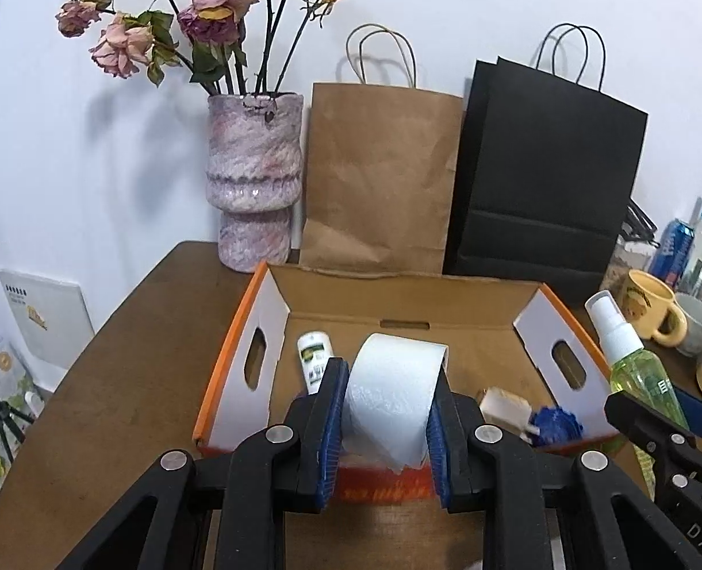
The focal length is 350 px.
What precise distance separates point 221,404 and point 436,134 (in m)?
0.392

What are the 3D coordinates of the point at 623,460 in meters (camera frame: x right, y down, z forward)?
(0.255, 0.173, 0.232)

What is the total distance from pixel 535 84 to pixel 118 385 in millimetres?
563

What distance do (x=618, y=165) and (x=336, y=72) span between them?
417 mm

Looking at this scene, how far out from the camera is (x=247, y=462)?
6.5cm

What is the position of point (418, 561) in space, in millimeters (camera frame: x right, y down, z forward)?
(39, 183, 179)

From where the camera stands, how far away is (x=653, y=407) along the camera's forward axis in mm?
114

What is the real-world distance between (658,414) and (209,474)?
17.1 centimetres

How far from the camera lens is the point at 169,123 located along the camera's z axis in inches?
18.74

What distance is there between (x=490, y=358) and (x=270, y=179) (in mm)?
328

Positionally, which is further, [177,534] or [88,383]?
[88,383]

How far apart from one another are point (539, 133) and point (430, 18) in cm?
22.4

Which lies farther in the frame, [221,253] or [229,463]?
[221,253]

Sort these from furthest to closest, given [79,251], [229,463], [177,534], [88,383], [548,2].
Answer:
[79,251], [548,2], [88,383], [229,463], [177,534]

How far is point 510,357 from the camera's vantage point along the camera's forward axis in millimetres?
365

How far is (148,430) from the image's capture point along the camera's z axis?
0.246 meters

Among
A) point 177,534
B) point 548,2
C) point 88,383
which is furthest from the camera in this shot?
point 548,2

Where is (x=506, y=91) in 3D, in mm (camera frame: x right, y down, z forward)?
(180, -230, 344)

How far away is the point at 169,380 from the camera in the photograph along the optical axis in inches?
11.78

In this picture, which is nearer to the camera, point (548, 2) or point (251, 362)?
point (251, 362)

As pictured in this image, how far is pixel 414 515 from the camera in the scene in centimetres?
21.0

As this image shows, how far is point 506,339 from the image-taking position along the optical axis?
0.392 meters

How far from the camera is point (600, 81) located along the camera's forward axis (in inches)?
15.37
